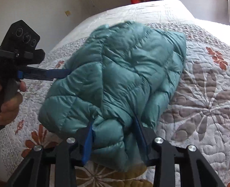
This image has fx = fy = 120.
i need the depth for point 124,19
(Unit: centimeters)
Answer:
roughly 54.2 centimeters
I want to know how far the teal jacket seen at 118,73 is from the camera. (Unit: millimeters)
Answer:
roughly 127 millimeters
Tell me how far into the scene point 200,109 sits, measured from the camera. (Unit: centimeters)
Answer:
roughly 14.1 centimeters
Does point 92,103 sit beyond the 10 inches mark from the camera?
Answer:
no
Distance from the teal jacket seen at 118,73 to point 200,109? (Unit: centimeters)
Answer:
roughly 13.9 centimeters
